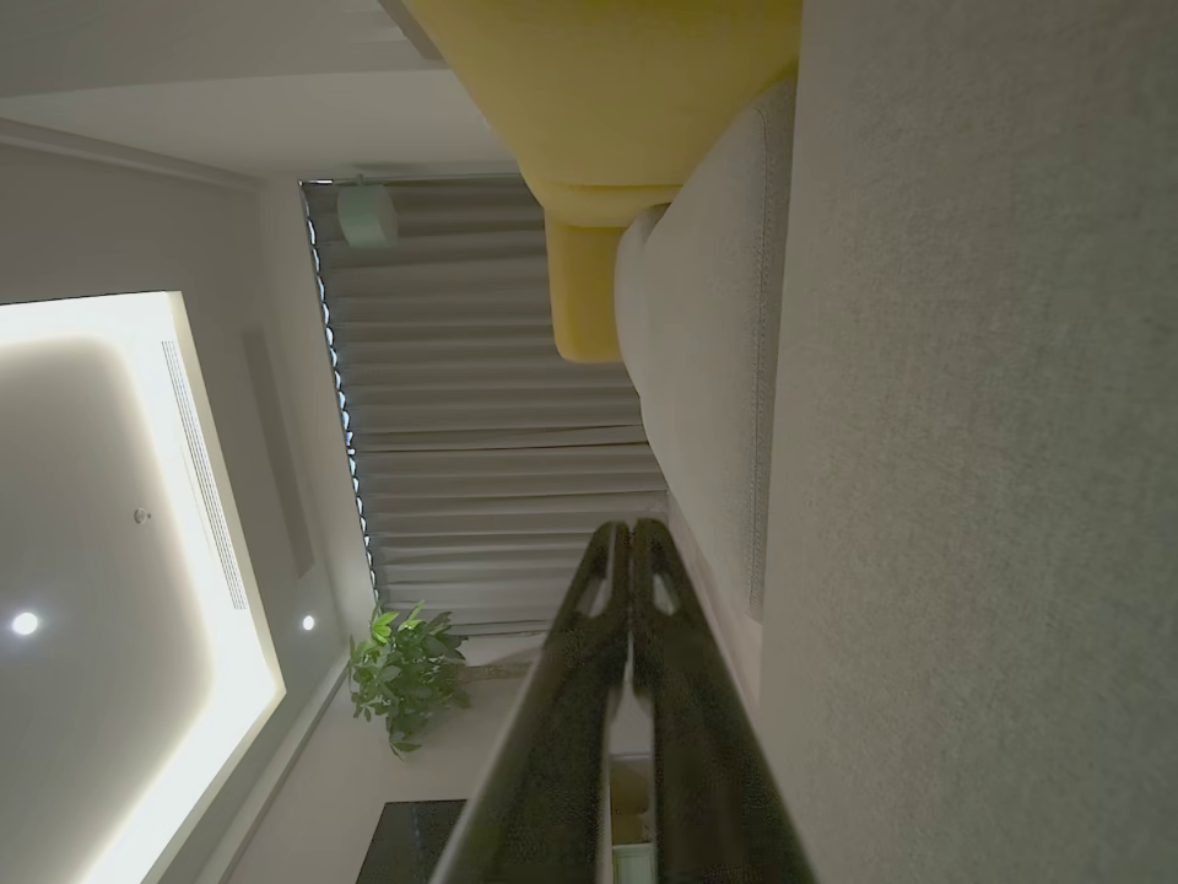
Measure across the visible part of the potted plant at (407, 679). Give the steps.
Physical size ≈ 74.5 cm
Edge pixels: (401, 616), (414, 749)
Size in pixels = √((414 − 401)² + (749 − 616)²) = 134 px
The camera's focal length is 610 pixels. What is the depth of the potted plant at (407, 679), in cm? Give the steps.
Depth = focal length × physical size ÷ size in pixels = 610 × 74.5 ÷ 134 = 339.1 cm
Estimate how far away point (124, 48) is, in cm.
147.4
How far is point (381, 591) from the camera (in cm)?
416.2
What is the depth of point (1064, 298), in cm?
14.0
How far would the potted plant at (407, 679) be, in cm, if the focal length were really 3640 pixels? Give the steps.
Depth = focal length × physical size ÷ size in pixels = 3640 × 74.5 ÷ 134 = 2023.7 cm
